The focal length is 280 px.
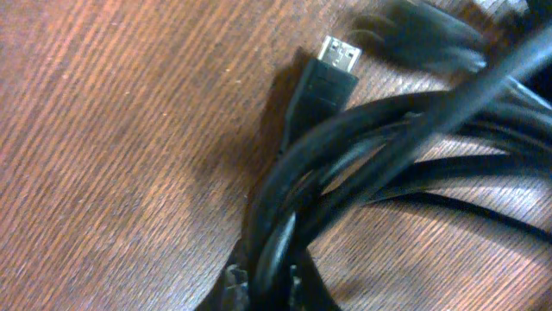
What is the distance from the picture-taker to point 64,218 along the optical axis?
98mm

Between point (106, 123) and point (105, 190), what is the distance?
0.023m

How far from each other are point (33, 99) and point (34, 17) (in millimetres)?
25

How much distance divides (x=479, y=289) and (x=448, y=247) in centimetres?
2.2

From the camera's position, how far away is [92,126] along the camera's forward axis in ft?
0.298

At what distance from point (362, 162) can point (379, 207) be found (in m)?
0.017

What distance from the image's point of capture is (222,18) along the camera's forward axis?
0.273 feet

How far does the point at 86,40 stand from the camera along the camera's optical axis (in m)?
0.085

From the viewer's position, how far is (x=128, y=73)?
0.286 feet

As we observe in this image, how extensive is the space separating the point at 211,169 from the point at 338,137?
42 mm

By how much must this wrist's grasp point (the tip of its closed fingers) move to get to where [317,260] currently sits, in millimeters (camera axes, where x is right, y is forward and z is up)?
(16, 4, -3)

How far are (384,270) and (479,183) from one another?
44 mm

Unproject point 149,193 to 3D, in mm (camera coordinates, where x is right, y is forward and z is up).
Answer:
(-43, 95, -13)

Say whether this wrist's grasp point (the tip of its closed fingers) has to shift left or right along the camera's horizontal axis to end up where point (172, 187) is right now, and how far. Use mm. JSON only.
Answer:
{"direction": "left", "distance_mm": 34}

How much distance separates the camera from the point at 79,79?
8.8 cm

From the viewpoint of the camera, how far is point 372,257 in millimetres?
99

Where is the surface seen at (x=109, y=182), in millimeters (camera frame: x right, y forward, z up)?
(-57, 95, -9)

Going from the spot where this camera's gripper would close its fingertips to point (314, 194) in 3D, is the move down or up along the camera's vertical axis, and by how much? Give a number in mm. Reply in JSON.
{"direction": "up", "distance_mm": 21}

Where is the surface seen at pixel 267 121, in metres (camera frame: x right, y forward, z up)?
(-0.003, 0.089, 0.011)

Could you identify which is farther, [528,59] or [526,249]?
[526,249]

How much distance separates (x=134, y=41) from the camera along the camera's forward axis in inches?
3.35

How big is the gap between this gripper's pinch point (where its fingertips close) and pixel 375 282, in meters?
0.039

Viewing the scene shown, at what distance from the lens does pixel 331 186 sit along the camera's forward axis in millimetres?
92
